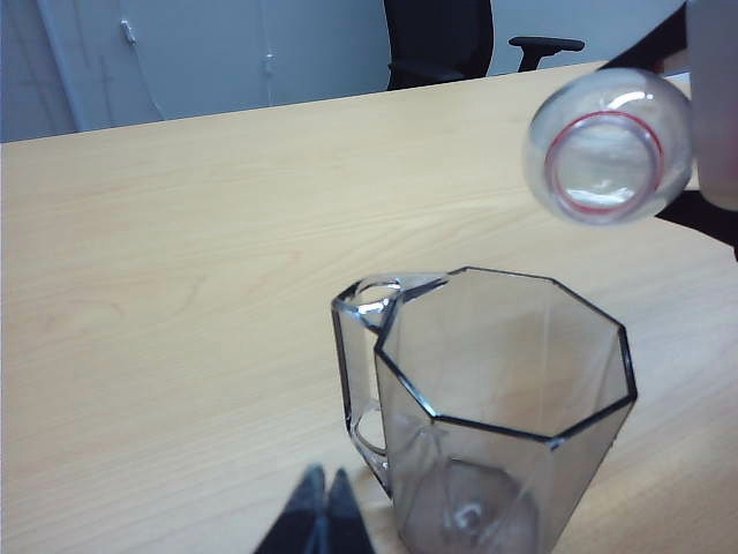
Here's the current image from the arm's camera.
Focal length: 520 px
Prompt: if the hand moves 0.13 m straight ahead, does it still fall short of the bottle
Write 1 for yes and 0 for no.
Response: 0

Prompt: To get the bottle straight ahead of the gripper, up or down in its camera view? Use a full sentence.
Response: To point right at the bottle, the image-frame shift for the gripper is up.

Prompt: How much left-right adjustment before the fingers are lined up with the bottle? Use a full sentence.
Response: The lateral move that lines the hand up with the bottle is 0.078 m to the right.

